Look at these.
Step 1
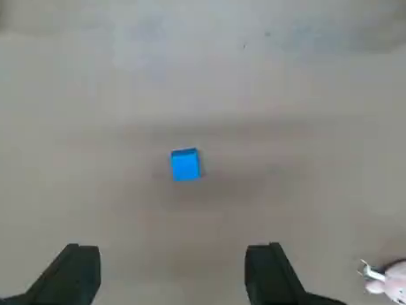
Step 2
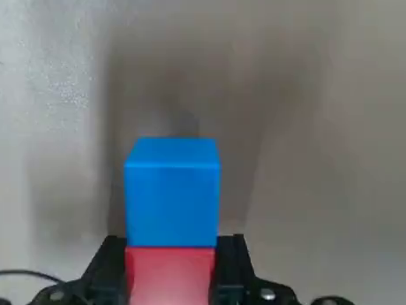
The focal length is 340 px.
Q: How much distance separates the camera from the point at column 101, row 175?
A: 6.2 inches.
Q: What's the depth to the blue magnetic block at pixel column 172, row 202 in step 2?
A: 4.8 inches.
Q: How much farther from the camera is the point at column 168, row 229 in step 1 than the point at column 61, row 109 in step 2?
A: 14.9 inches.
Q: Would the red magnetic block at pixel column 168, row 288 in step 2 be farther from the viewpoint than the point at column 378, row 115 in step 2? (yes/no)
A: No.
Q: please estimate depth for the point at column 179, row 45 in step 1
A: 18.2 inches.
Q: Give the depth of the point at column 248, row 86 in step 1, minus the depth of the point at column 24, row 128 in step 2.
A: 13.0 inches.
